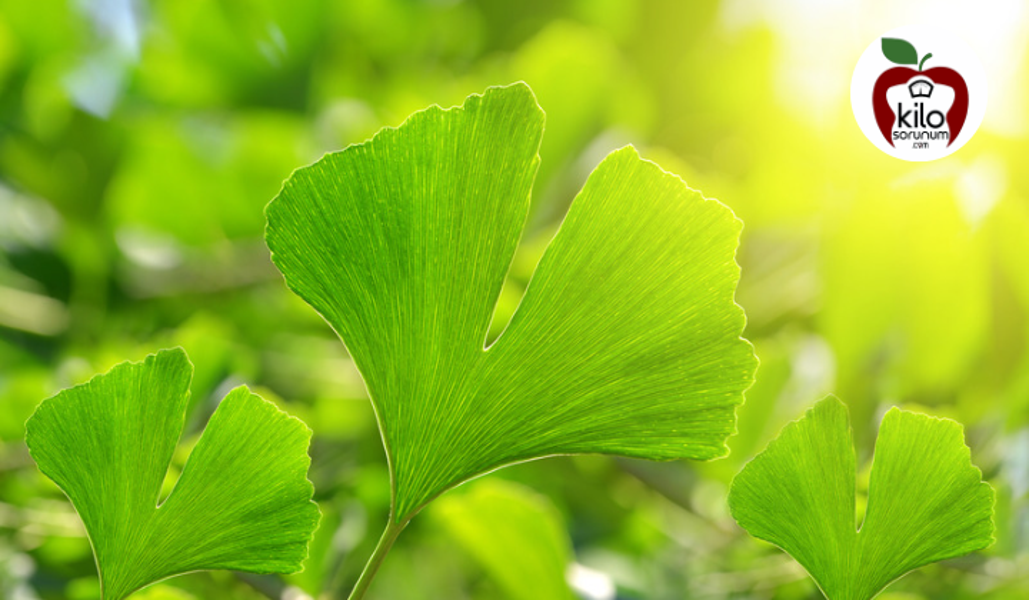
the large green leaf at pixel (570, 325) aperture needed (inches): 2.8
